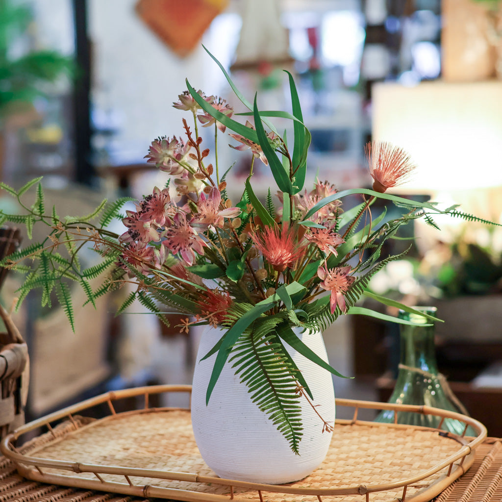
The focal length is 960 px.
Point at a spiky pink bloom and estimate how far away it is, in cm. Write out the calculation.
Pixel: (183, 239)
Opposite edges: (172, 217), (194, 259)
Apparent size = sqrt((194 - 172)**2 + (259 - 217)**2) = 47 px
Physical size ~ 4.9 cm
Distance = focal length * physical size / apparent size = 960 * 4.9 / 47 = 100.1 cm
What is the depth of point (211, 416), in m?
1.056
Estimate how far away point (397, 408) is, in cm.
125.5
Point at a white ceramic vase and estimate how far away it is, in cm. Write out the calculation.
Pixel: (251, 427)
Opposite edges: (191, 410), (331, 434)
Apparent size = sqrt((331 - 191)**2 + (434 - 410)**2) = 142 px
Physical size ~ 15.6 cm
Distance = focal length * physical size / apparent size = 960 * 15.6 / 142 = 105.5 cm
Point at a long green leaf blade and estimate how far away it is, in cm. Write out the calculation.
Pixel: (271, 155)
Opposite edges: (255, 95), (289, 193)
Apparent size = sqrt((289 - 255)**2 + (193 - 95)**2) = 104 px
Physical size ~ 10.7 cm
Distance = focal length * physical size / apparent size = 960 * 10.7 / 104 = 98.8 cm
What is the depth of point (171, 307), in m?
1.077
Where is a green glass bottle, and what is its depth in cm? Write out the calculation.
Pixel: (422, 377)
Opposite edges: (414, 308), (430, 426)
Apparent size = sqrt((430 - 414)**2 + (426 - 308)**2) = 119 px
Physical size ~ 16.1 cm
Distance = focal length * physical size / apparent size = 960 * 16.1 / 119 = 129.9 cm
